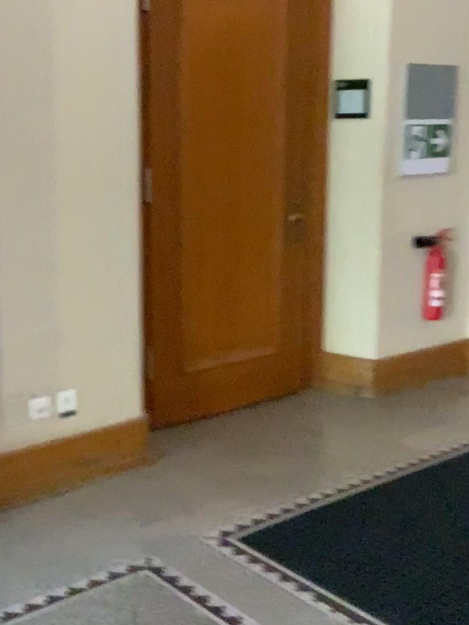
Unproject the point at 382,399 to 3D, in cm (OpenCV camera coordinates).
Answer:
(80, 47, 499)

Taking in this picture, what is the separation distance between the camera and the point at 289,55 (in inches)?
183

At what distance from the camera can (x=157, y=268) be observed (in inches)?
171

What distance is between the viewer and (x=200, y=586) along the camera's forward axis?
9.92ft

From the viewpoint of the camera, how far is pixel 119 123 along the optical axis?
12.1 feet

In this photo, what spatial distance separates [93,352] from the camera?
150 inches

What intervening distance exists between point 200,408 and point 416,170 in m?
1.76

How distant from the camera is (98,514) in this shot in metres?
3.53

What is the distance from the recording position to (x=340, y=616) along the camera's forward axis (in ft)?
9.38

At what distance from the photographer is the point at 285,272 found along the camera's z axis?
490cm

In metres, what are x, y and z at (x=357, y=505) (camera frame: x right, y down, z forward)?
(0.48, 0.76, 3.65)

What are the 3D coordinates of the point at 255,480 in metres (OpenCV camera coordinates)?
(0.09, 0.71, 3.89)

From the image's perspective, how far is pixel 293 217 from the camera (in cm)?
487
